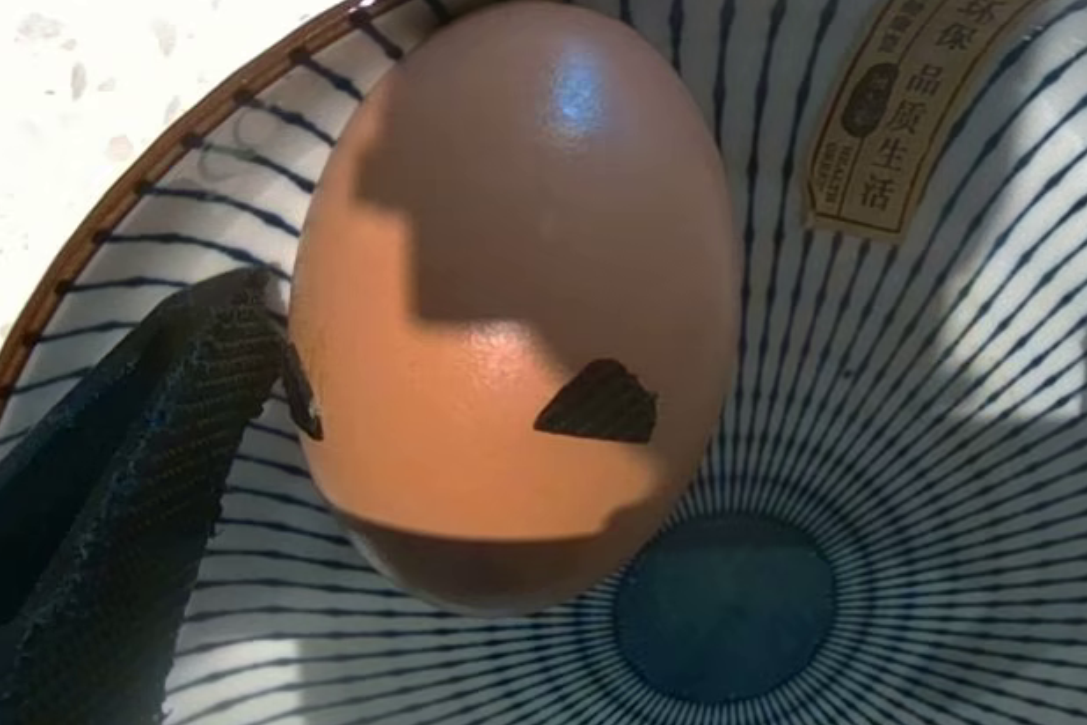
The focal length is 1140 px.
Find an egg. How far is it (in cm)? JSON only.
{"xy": [516, 259], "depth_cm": 9.5}
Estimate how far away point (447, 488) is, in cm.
10.4
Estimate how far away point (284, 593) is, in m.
0.149
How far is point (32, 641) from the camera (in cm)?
7.8
